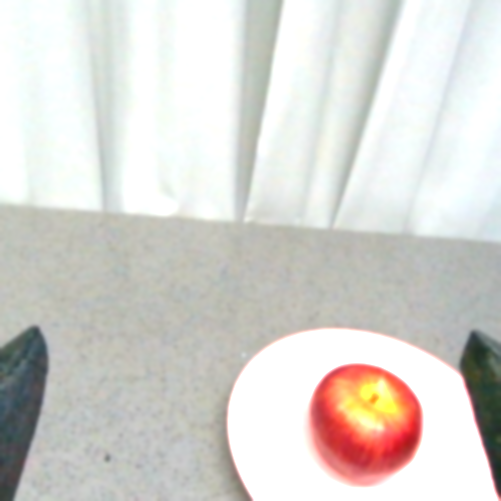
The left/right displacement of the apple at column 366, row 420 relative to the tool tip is 10.3 centimeters to the right.
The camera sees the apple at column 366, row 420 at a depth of 34.4 centimeters.
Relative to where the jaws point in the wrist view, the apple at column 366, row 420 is 20.5 centimeters down.
